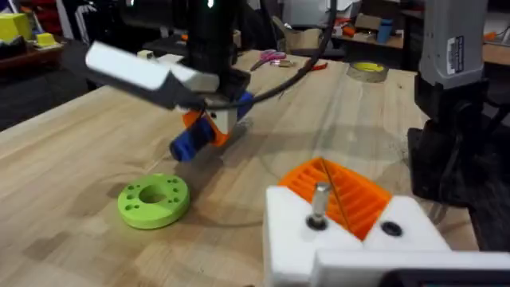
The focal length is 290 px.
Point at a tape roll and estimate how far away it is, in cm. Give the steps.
Pixel: (369, 72)
Edges: (347, 72), (387, 72)
Size in pixels = 387 − 347 = 40 px
Physical size ≈ 10.5 cm
Depth = focal length × physical size ÷ size in pixels = 290 × 10.5 ÷ 40 = 76.1 cm
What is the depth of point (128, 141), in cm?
51.6
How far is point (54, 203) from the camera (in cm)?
38.5
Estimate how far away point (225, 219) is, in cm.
37.0
